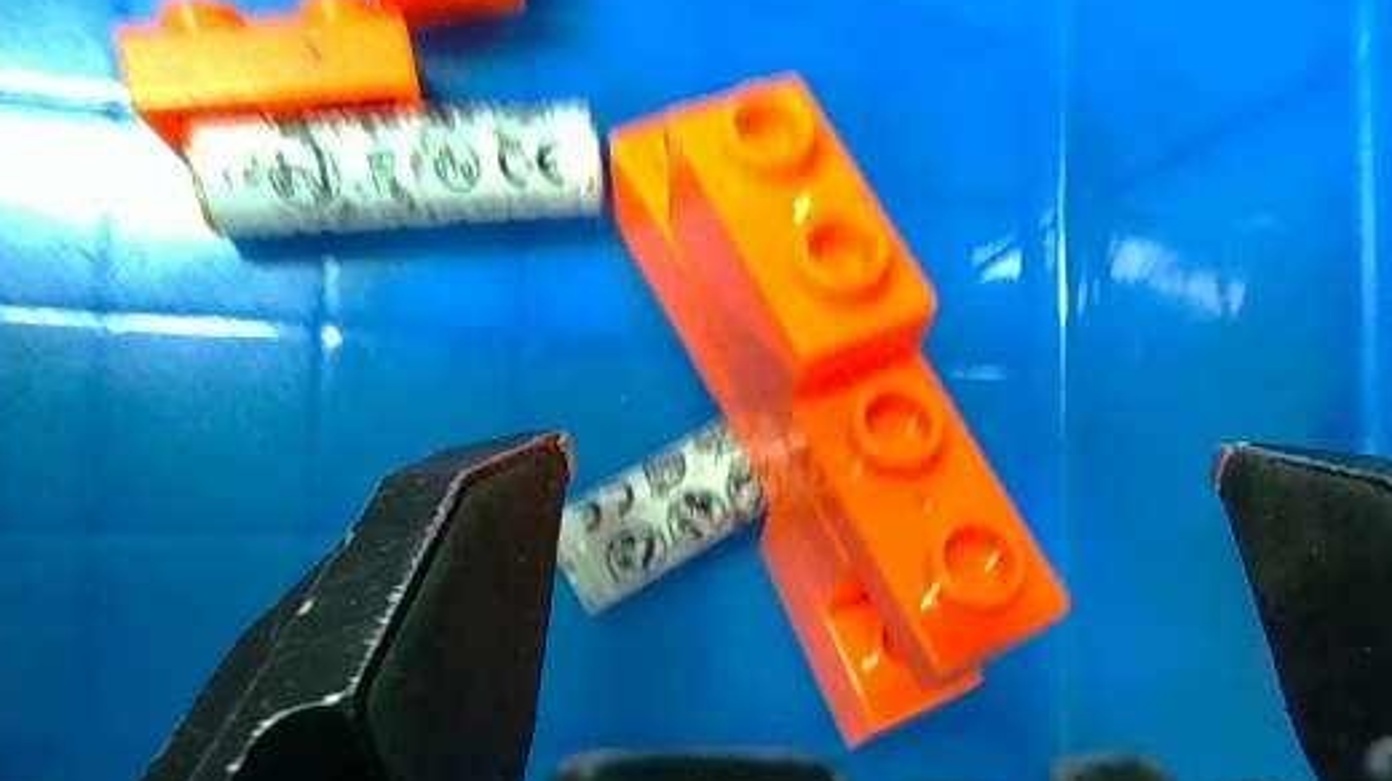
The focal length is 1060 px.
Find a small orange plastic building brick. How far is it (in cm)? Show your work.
Pixel: (207, 60)
Endpoints: (126, 82), (405, 30)
Size in the image = sqrt((405 - 126)**2 + (82 - 30)**2) = 284 px
True size ~ 3.1 cm
Distance = focal length * true size / size in the image = 1060 * 3.1 / 284 = 11.6 cm
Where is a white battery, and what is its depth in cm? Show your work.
Pixel: (343, 172)
Endpoints: (195, 180), (601, 155)
Size in the image = sqrt((601 - 195)**2 + (180 - 155)**2) = 407 px
True size ~ 4.6 cm
Distance = focal length * true size / size in the image = 1060 * 4.6 / 407 = 12.0 cm
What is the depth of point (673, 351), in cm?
14.4
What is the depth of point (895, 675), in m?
0.125
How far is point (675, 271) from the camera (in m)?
0.130
